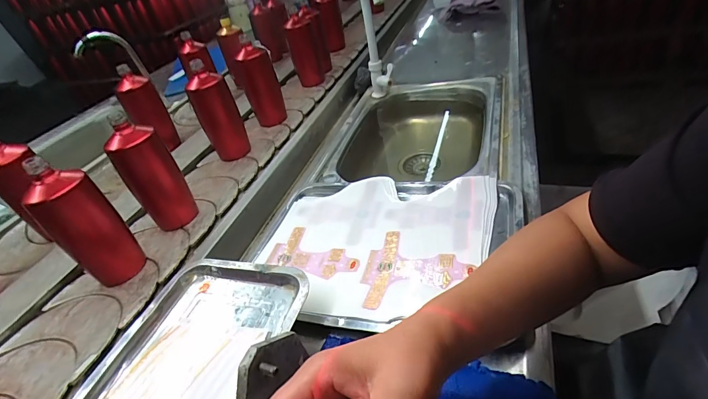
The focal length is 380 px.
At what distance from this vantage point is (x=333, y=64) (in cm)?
127.8

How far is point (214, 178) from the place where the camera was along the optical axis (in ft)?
2.66

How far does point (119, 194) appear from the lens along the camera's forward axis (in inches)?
31.64

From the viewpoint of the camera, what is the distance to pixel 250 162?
82.9cm

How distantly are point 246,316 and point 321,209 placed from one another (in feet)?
0.82

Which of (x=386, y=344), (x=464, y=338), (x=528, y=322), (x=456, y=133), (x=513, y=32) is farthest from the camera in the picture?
(x=513, y=32)

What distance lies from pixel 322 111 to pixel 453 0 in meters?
0.93

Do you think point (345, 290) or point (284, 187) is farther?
point (284, 187)

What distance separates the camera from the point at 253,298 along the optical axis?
1.513 feet

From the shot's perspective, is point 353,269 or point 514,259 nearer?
point 514,259

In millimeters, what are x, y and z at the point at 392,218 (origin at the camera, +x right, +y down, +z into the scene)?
(60, 30, 582)

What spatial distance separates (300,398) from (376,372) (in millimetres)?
42

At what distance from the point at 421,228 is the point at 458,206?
0.215ft

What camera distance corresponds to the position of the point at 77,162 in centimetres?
135.4

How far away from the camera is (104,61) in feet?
4.16

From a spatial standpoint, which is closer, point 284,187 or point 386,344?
point 386,344

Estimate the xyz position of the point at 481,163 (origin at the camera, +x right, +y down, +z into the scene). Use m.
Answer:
(0.222, -0.063, 0.656)

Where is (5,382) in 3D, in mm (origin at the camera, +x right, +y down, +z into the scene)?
(-445, 233, 481)

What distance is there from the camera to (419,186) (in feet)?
2.05

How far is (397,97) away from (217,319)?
0.75 meters

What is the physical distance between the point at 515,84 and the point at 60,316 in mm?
954

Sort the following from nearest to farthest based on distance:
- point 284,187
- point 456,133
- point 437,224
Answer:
point 437,224 < point 284,187 < point 456,133

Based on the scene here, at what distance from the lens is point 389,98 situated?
999 millimetres
